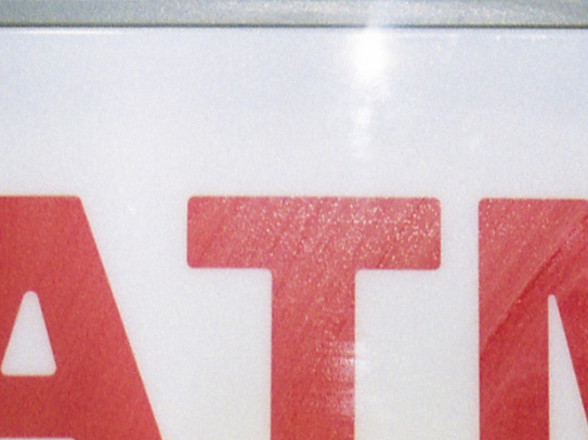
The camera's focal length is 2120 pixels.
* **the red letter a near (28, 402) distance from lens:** 75 cm
